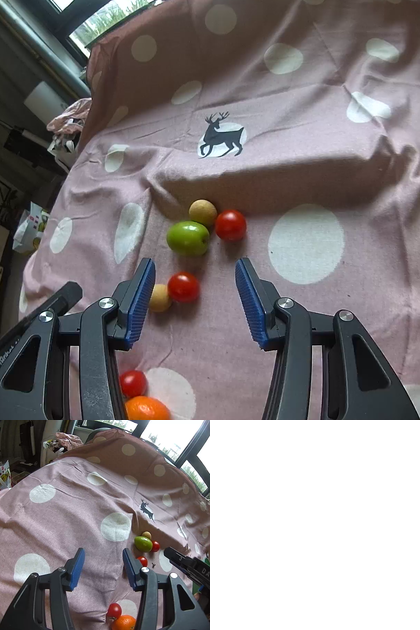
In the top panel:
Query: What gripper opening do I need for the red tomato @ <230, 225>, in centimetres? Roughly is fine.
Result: 3 centimetres
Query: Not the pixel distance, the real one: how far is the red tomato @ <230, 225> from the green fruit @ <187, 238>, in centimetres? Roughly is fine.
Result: 4 centimetres
